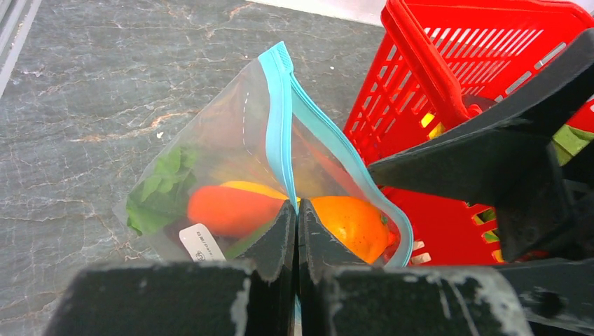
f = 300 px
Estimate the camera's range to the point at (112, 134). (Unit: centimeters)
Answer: 38.9 centimeters.
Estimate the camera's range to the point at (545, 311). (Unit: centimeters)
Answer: 8.9 centimeters.
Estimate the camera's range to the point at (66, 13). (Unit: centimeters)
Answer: 45.3 centimeters.
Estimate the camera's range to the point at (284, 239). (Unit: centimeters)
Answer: 9.5 centimeters.
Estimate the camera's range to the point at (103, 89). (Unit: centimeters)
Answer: 41.4 centimeters.
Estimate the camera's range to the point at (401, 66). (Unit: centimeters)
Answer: 30.1 centimeters.
